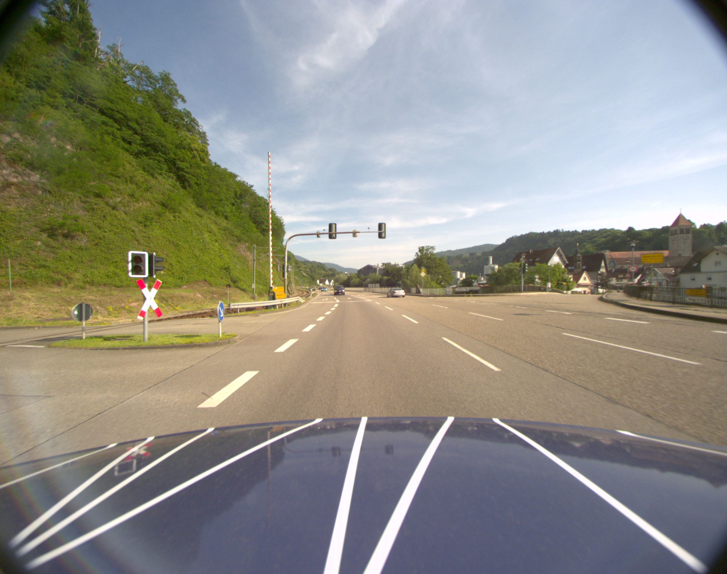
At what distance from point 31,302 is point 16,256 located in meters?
6.29

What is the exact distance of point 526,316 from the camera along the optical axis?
11.8 meters

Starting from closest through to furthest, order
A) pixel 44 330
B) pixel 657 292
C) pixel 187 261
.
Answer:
pixel 44 330 → pixel 657 292 → pixel 187 261

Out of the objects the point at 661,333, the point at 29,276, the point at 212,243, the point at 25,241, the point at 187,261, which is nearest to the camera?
the point at 661,333

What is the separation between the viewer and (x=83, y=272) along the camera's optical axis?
754 inches

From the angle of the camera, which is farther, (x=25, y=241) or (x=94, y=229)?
(x=94, y=229)

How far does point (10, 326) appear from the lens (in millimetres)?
11603

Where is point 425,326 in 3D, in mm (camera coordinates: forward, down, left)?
(10075, 1447, -2399)

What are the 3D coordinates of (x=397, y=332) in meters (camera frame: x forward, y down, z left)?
(9.09, 1.51, -1.16)

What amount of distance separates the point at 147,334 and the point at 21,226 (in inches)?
784

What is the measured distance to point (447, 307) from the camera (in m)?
17.5

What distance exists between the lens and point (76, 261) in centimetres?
1956

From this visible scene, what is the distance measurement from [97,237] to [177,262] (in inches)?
288

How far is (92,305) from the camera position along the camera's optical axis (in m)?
16.4

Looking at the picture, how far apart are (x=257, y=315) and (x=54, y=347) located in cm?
889

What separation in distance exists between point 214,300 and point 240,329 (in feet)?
63.0

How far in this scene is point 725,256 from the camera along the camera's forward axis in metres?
50.5

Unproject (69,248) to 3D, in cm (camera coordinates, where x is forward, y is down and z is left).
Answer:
(2023, -330, 2339)

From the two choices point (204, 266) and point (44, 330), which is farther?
point (204, 266)

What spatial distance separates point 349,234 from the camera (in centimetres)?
2107

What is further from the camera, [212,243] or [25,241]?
[212,243]

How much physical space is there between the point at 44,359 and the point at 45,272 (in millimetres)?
16999

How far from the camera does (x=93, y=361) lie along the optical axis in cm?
656
